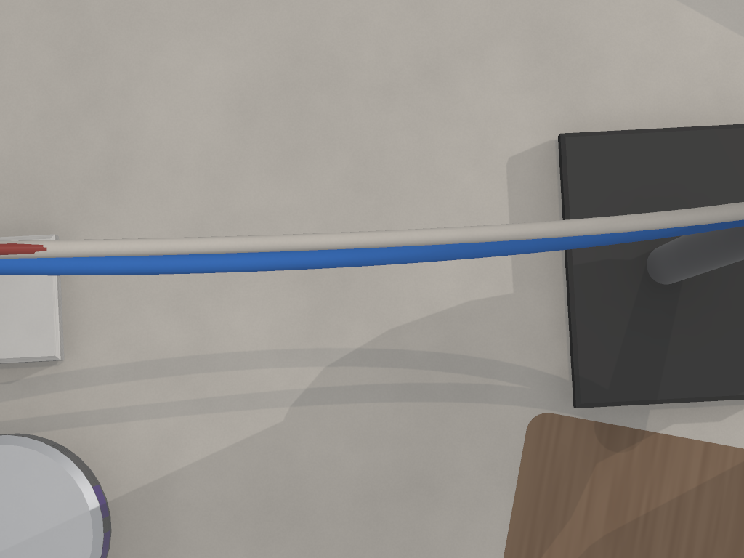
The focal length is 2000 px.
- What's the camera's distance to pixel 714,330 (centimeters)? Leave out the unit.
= 87.9
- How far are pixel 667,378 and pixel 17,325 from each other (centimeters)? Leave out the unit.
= 28.7
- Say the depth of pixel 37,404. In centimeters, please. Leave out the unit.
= 89.1
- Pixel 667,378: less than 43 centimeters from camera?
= Nope.
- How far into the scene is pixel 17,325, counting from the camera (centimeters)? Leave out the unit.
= 87.8
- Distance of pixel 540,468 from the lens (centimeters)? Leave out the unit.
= 89.0
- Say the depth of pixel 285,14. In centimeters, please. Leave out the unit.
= 90.1
